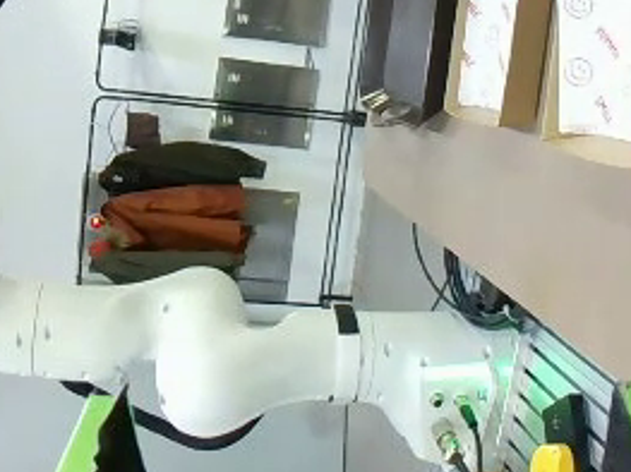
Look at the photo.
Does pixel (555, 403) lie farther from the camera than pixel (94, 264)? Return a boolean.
False

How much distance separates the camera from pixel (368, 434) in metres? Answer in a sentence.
The depth is 4.29 m.

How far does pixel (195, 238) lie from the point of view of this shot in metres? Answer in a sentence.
That's 4.17 m.

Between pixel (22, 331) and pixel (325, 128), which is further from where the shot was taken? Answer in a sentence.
Pixel (325, 128) is more distant.

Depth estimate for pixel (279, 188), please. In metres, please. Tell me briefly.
Close to 4.45 m.

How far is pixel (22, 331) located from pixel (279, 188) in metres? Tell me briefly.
~3.62 m

